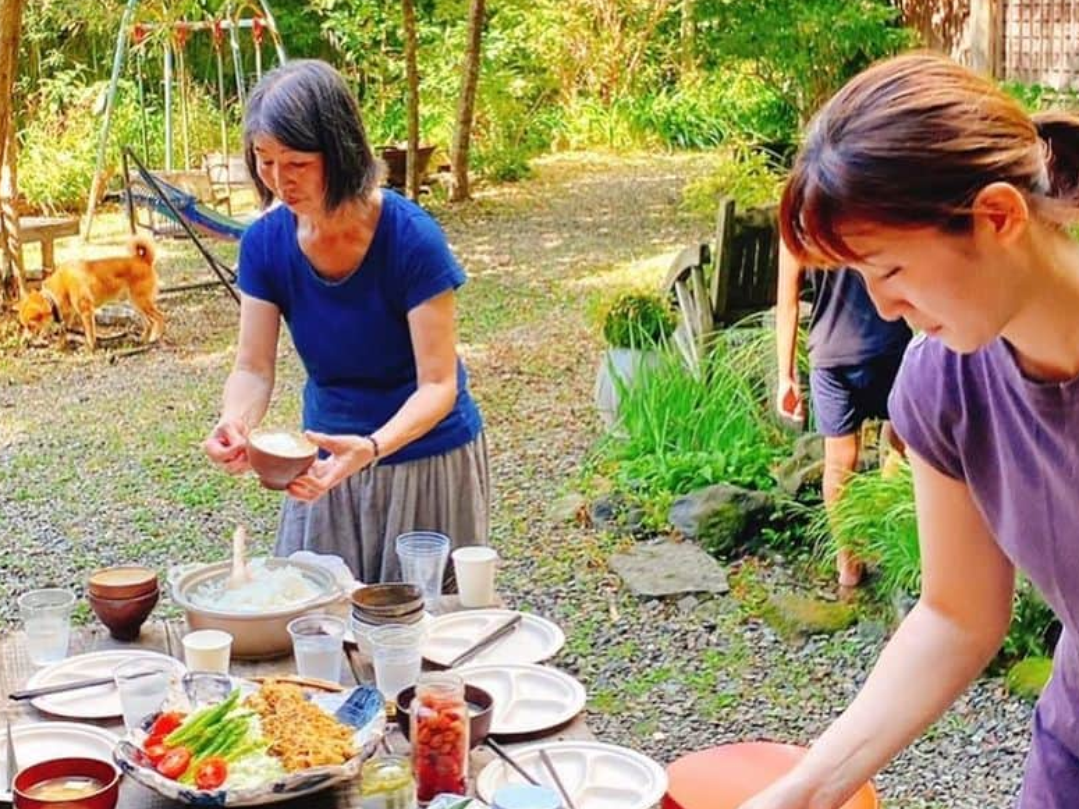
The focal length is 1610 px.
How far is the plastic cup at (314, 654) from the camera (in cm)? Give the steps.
Edges: (323, 615), (324, 684)
True span ~ 11.8 cm
Span in pixels = sqrt((324 - 323)**2 + (684 - 615)**2) = 69 px
Depth = focal length * true span / span in pixels = 1610 * 11.8 / 69 = 275.3 cm
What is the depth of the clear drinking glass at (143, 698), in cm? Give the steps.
Edges: (141, 654), (141, 733)
True span ~ 12.5 cm
Span in pixels = 733 - 654 = 79 px
Depth = focal length * true span / span in pixels = 1610 * 12.5 / 79 = 254.7 cm
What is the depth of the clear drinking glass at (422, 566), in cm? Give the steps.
Edges: (429, 531), (429, 611)
True span ~ 15.0 cm
Span in pixels = 611 - 531 = 80 px
Depth = focal length * true span / span in pixels = 1610 * 15.0 / 80 = 301.9 cm
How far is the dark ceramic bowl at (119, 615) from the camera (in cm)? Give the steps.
Edges: (88, 597), (160, 597)
True span ~ 13.7 cm
Span in pixels = 160 - 88 = 72 px
Depth = focal length * true span / span in pixels = 1610 * 13.7 / 72 = 306.3 cm
